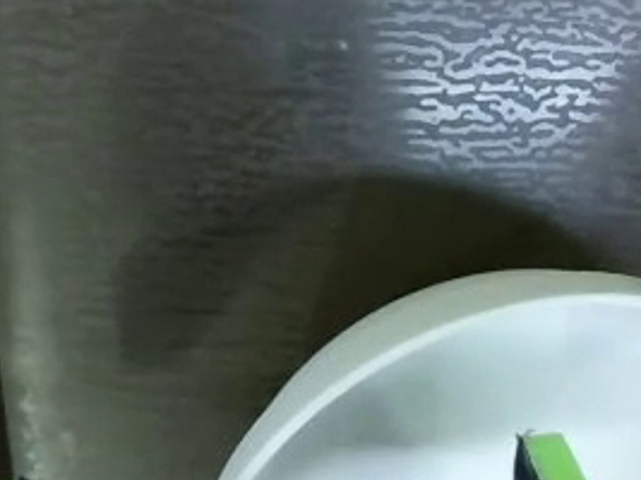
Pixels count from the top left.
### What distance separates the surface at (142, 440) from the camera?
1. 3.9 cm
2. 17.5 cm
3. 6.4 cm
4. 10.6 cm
2

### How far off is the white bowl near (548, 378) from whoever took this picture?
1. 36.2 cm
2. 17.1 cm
2

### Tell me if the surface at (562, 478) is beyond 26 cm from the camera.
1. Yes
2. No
2

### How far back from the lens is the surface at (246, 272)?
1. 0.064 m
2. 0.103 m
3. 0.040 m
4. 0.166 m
4

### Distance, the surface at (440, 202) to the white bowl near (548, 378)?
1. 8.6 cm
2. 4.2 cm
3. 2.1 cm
2

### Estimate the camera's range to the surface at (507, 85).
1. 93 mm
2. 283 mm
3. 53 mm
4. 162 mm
4

